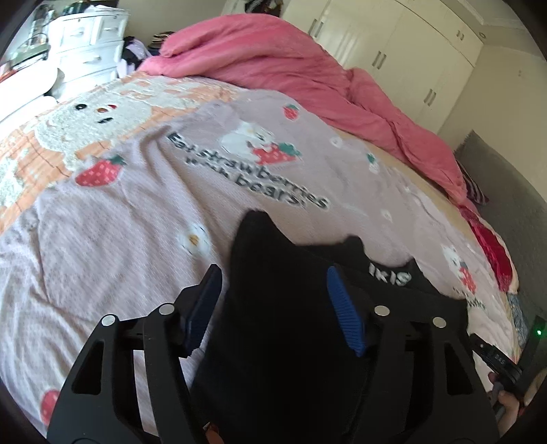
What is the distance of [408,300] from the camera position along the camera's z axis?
0.763ft

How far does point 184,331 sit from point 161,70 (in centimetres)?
81.5

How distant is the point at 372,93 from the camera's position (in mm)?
863

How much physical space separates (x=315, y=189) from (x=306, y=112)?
1.170ft

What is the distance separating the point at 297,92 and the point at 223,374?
86.4cm

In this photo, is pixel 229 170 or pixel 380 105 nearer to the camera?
pixel 229 170

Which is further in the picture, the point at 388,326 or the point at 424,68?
the point at 424,68

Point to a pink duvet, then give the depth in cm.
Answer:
(274, 65), 65.9 cm

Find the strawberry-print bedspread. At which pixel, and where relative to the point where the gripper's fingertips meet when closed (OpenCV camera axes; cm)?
[103,246], offset (-15.3, -0.9, 1.2)

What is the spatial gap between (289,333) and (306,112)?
58.4 cm

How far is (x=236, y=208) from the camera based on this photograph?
0.241m

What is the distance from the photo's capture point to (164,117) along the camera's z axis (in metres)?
0.333

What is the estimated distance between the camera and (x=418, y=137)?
0.853m

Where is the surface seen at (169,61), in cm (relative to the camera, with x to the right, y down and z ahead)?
(-36.5, -54.8, 51.9)

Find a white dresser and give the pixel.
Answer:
(85, 38)

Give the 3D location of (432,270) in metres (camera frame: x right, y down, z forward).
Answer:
(0.304, 0.101, 0.309)

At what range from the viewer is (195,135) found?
0.317 metres

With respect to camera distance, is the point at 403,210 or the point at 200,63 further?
the point at 200,63

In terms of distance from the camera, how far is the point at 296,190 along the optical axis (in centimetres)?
30.8

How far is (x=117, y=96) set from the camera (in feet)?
1.133

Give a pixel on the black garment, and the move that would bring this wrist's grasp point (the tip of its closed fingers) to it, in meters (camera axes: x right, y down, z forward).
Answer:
(280, 307), offset (0.006, 0.038, 0.028)
